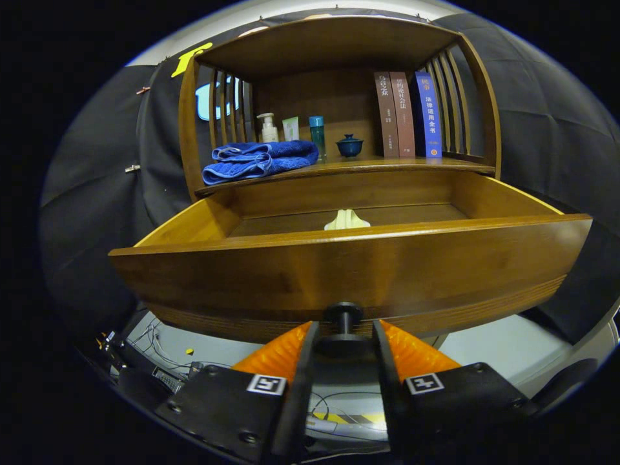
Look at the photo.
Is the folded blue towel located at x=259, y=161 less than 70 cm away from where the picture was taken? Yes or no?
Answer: yes
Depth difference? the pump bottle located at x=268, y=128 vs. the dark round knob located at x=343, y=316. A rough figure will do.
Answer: Roughly 37 cm farther from the camera.
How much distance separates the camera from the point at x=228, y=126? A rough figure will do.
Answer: Its depth is about 45 cm.
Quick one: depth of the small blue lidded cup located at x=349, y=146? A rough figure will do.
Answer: It's roughly 47 cm from the lens.
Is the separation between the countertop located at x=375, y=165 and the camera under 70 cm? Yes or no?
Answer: yes
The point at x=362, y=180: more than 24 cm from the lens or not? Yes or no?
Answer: yes
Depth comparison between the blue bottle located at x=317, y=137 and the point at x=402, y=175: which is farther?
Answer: the blue bottle located at x=317, y=137
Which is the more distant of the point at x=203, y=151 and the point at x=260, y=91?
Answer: The point at x=203, y=151.
